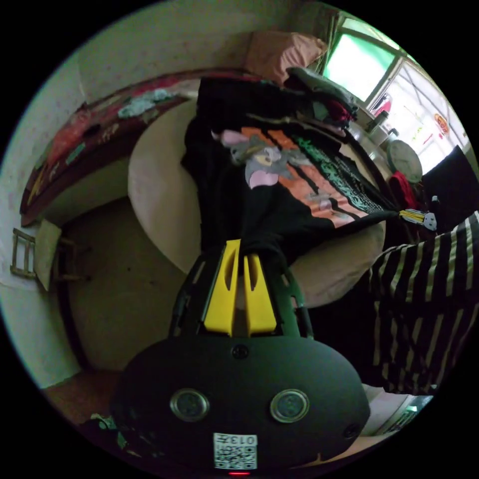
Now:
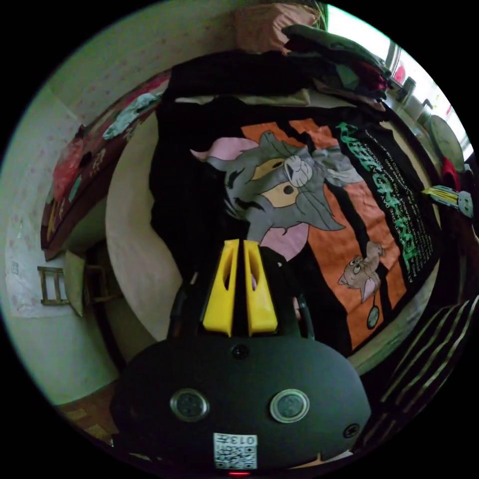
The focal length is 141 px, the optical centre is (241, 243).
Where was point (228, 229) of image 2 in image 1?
[228, 171]
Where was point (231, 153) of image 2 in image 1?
[233, 140]
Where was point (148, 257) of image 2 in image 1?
[165, 182]
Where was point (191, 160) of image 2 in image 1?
[207, 138]
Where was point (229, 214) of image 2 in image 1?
[229, 165]
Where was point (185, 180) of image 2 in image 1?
[203, 146]
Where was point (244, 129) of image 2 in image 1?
[242, 128]
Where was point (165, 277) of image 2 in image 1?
[178, 193]
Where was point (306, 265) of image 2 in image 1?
[273, 196]
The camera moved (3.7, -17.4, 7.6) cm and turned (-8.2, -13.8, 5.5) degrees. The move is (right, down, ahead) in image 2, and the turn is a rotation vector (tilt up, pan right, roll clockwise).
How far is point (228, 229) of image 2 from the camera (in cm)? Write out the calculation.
Match in image 1: (228, 171)
Lens distortion: too large to triangulate
Depth ≈ 18.0 cm
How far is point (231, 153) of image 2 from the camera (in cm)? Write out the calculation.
Match in image 1: (233, 140)
Lens distortion: too large to triangulate
Depth ≈ 19.3 cm
